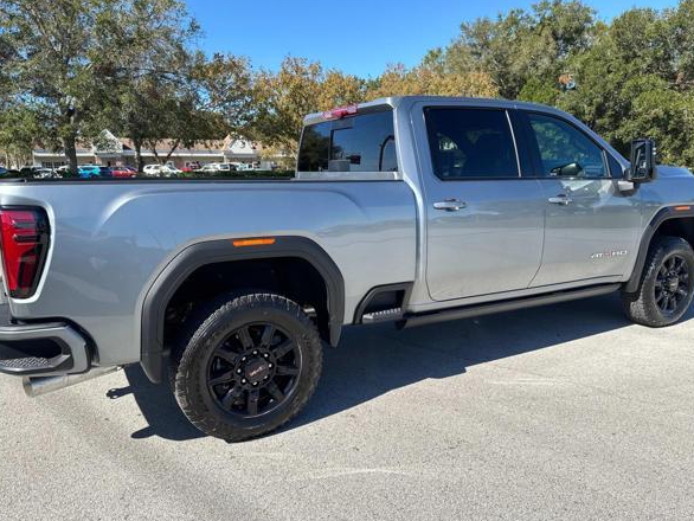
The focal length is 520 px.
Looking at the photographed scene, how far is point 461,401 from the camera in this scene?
3503 millimetres

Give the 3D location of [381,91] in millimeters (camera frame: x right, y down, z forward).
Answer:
(2224, -10738, 32987)

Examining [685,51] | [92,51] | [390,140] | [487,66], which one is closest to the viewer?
[390,140]

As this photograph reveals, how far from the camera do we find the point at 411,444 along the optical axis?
298cm

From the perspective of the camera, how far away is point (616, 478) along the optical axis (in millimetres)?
2651

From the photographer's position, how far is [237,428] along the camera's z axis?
295 cm

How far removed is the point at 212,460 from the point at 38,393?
950mm

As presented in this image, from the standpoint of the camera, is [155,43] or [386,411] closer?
[386,411]

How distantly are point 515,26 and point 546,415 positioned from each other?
2014 inches

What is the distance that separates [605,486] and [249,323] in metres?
2.03

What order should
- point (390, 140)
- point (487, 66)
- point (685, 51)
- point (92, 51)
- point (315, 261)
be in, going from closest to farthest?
point (315, 261), point (390, 140), point (92, 51), point (685, 51), point (487, 66)

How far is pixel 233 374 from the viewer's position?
294 centimetres

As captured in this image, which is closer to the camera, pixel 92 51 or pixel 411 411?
pixel 411 411

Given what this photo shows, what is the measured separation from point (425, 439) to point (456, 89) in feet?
95.6

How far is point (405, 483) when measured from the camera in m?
2.62

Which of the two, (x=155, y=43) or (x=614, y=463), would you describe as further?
(x=155, y=43)

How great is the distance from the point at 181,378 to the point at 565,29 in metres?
53.0

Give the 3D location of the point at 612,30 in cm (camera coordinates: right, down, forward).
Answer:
(1783, -1545, 3479)

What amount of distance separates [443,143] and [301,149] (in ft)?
5.61

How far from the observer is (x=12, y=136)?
22.7 meters

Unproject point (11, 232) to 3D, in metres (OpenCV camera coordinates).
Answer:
(-1.53, -0.13, 2.37)

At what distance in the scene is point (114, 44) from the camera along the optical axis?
22.6 meters

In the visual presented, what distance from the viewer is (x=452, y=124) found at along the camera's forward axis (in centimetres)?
377
